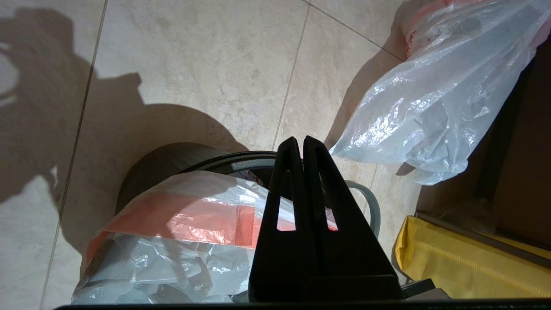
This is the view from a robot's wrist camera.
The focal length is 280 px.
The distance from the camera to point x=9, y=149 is 34.6 centimeters.
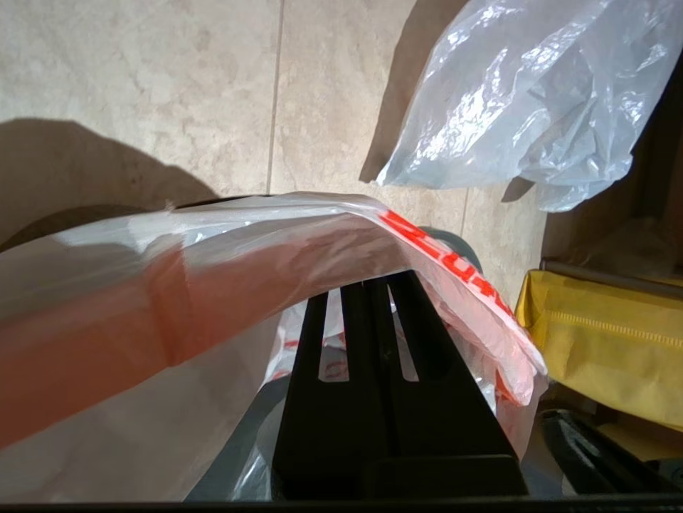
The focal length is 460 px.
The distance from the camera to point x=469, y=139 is 49.7 centimeters.
